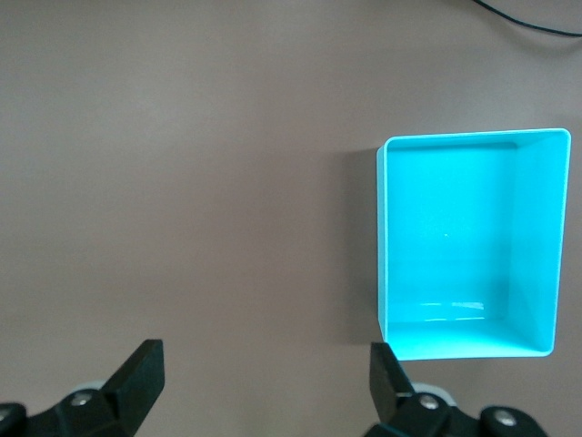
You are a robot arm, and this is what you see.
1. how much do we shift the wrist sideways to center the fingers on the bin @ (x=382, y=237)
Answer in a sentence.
The lateral offset of the bin @ (x=382, y=237) from the gripper fingertips is 15.0 centimeters right.
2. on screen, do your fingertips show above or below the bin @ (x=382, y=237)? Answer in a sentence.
The fingertips appear below the bin @ (x=382, y=237) in the shot.
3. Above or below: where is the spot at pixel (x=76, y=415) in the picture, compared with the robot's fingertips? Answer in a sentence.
In the picture, the spot at pixel (x=76, y=415) is below the robot's fingertips.
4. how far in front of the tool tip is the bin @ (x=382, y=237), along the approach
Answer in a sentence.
Depth-wise, along the approach, the bin @ (x=382, y=237) lies in front of the fingers by 37.4 centimeters.
